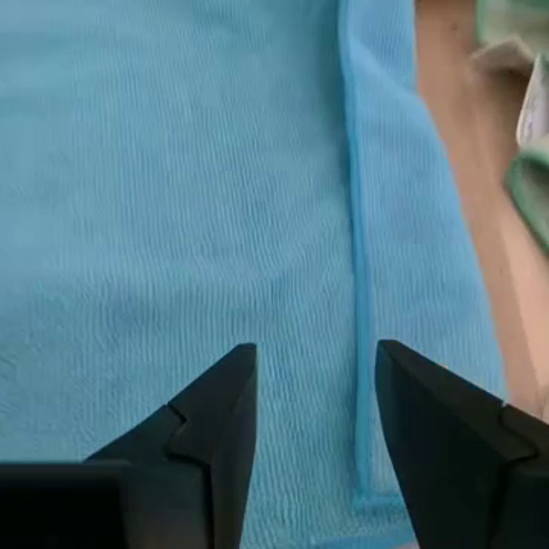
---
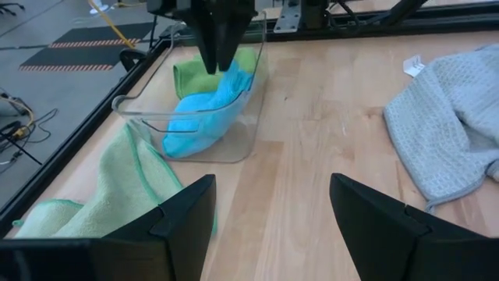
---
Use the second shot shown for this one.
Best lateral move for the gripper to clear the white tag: left.
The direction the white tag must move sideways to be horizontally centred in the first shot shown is left.
